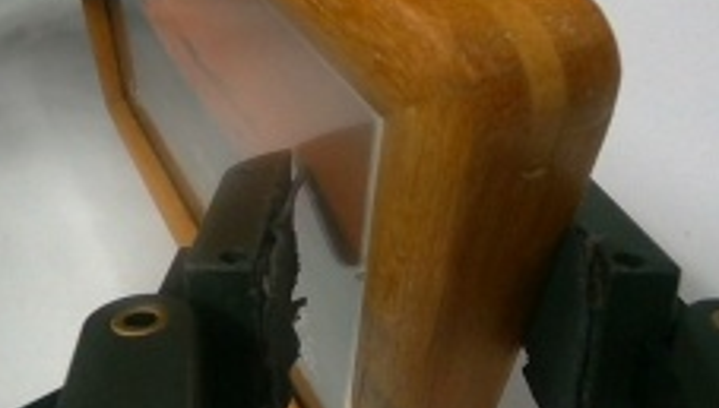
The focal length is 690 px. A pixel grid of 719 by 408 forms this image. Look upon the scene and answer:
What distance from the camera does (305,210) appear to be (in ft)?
0.31

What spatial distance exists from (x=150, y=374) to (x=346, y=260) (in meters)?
0.03

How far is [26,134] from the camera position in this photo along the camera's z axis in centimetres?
24.4

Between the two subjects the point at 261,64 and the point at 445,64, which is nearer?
the point at 445,64

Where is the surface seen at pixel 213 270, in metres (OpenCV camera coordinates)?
(-0.015, 0.007, 0.071)

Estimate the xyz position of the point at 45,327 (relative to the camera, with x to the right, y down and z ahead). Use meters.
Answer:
(-0.090, 0.035, 0.193)

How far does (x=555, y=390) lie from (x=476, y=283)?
20 millimetres

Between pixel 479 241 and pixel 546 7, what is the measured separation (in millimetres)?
23

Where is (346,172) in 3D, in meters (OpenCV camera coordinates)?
(-0.002, -0.004, 0.077)

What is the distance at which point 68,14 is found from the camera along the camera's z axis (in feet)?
0.93

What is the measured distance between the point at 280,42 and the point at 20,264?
6.36 inches

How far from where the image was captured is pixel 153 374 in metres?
0.06

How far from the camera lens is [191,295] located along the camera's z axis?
72 millimetres

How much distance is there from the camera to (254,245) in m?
0.07

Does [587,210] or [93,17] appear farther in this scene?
[93,17]

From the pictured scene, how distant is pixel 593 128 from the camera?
0.224 feet

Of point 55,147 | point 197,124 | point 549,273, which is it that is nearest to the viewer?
point 549,273

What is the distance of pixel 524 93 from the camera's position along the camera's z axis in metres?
0.06

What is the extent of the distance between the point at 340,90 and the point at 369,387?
3.8 centimetres

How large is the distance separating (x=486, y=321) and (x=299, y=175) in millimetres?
31

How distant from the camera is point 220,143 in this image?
0.13m

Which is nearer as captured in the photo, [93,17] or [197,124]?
[197,124]

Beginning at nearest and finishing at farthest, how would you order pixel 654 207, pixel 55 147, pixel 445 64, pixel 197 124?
pixel 445 64, pixel 197 124, pixel 654 207, pixel 55 147
